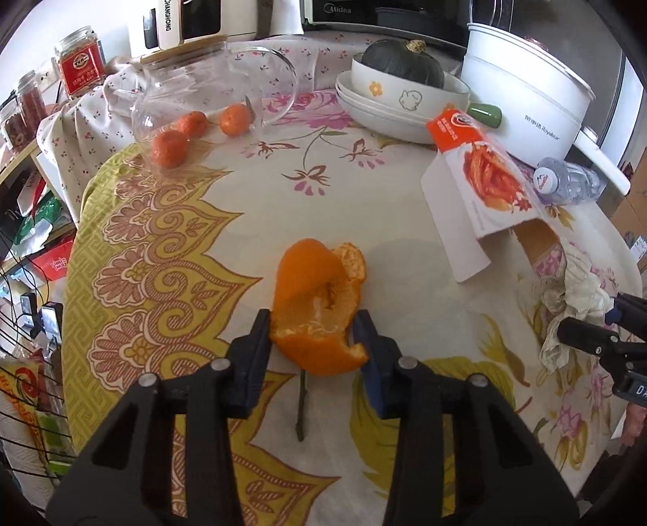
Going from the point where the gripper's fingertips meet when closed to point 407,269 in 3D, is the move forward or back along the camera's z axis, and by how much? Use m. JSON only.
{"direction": "forward", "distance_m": 0.020}

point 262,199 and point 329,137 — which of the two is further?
point 329,137

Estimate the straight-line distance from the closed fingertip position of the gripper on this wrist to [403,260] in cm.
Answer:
7.1

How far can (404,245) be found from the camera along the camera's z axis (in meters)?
0.162

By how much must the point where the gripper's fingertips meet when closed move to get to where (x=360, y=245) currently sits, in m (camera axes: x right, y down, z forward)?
(0.032, -0.041, 0.031)

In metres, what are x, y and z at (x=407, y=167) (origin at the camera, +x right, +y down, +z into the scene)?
(0.092, -0.084, 0.218)

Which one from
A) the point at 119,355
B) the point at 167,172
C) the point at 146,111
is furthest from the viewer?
the point at 167,172

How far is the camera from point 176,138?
0.209m

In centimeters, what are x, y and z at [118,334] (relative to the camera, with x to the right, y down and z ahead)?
(-12.5, 5.2, 11.8)

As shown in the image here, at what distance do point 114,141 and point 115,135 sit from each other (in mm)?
11

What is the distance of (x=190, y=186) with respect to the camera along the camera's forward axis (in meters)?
0.199

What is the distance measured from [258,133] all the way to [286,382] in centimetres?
25.0

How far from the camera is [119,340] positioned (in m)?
0.116

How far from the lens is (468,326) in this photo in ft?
0.414

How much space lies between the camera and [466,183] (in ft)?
0.381

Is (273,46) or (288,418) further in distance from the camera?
(273,46)

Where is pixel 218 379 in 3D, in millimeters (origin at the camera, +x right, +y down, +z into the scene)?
(-31, 41, 70)

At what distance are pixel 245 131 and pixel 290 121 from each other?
0.193 ft

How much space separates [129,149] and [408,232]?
0.341 metres

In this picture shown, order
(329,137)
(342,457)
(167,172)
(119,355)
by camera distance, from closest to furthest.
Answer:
1. (342,457)
2. (119,355)
3. (167,172)
4. (329,137)

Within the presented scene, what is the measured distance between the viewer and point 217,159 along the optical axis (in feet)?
0.736

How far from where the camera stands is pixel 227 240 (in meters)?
0.163

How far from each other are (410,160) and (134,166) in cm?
30.5

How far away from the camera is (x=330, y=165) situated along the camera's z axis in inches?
8.47

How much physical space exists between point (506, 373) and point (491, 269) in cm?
7.8

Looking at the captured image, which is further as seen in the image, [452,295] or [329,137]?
[329,137]

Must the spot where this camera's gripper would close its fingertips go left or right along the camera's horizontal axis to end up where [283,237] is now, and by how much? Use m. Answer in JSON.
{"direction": "left", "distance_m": 0.019}
